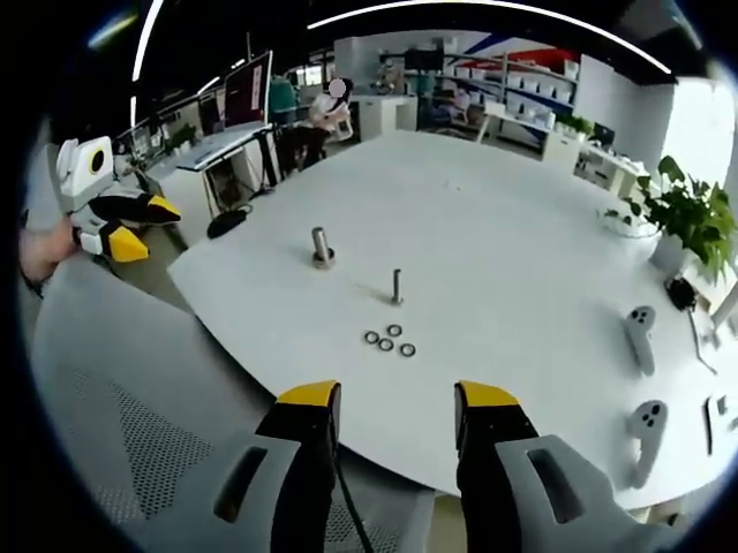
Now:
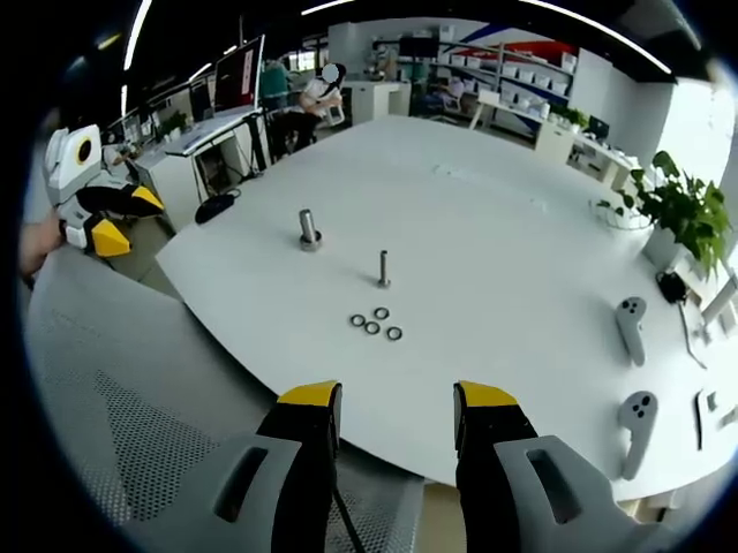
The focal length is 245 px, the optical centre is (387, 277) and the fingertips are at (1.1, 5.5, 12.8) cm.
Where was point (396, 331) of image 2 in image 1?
[409, 348]
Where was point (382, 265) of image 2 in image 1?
[395, 283]
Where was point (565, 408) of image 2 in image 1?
[574, 419]
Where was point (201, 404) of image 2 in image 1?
[211, 416]
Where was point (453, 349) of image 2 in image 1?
[465, 364]
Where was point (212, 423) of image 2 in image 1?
[220, 433]
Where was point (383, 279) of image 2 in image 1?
[396, 297]
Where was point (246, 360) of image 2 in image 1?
[258, 374]
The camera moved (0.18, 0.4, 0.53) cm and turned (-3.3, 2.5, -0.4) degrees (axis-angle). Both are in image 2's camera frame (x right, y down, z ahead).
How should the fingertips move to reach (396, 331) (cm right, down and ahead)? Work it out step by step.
Match in image 1: (409, 348)
Lens distortion: small
With the camera's turn undone = (409, 348) rotated by (3.3, -2.5, 0.4) degrees = (398, 333)
Disparity in x = 398 - 396 = 2 px, too small to triangulate
Depth ≈ 28.4 cm
Right of the camera = (x - centre x) × depth / focal length = (396 - 387) × 28.4 / 245 = 1.0 cm
Down from the camera = (y - centre y) × depth / focal length = (331 - 277) × 28.4 / 245 = 6.3 cm
Offset = (right, down, depth) - fingertips = (1.0, 6.3, 28.4) - (1.1, 5.5, 12.8) = (-0.1, 0.8, 15.6) cm
If I closed now, would that point be between the fingertips? no
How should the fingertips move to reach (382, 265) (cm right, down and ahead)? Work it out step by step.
Match in image 1: (395, 283)
Lens distortion: small
With the camera's turn undone = (395, 283) rotated by (3.3, -2.5, 0.4) degrees = (384, 269)
Disparity in y = 269 - 265 = 4 px, too small to triangulate
Depth ≈ 29.7 cm
Right of the camera = (x - centre x) × depth / focal length = (382 - 387) × 29.7 / 245 = -0.6 cm
Down from the camera = (y - centre y) × depth / focal length = (265 - 277) × 29.7 / 245 = -1.5 cm
Offset = (right, down, depth) - fingertips = (-0.6, -1.5, 29.7) - (1.1, 5.5, 12.8) = (-1.7, -7.0, 16.9) cm
If I closed now, would that point be between the fingertips? no
